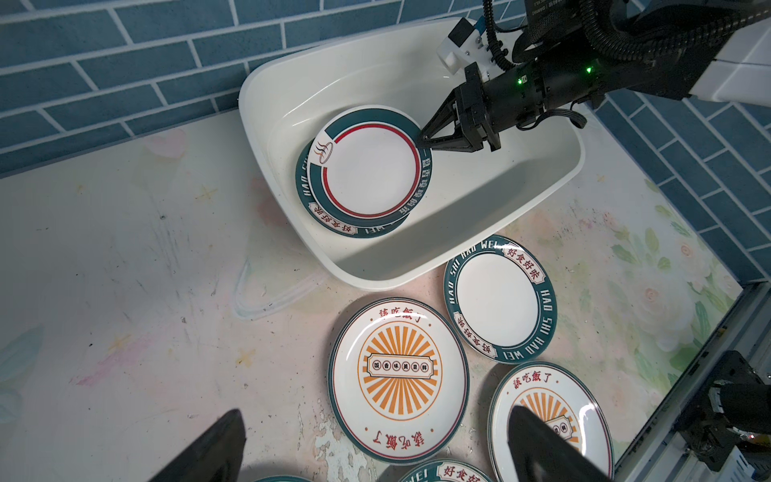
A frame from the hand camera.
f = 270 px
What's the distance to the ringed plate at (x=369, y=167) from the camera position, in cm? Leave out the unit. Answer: 40.5
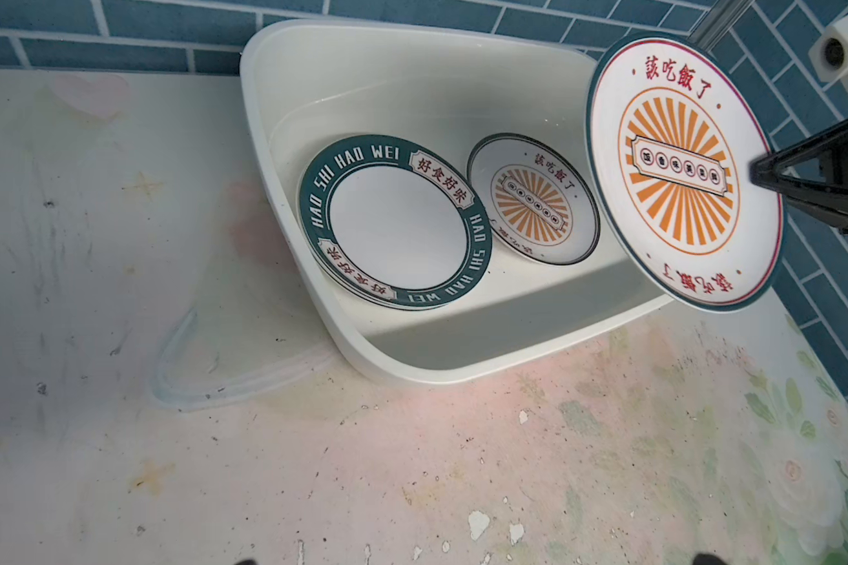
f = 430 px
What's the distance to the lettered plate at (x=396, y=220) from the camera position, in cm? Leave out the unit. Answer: 41.0
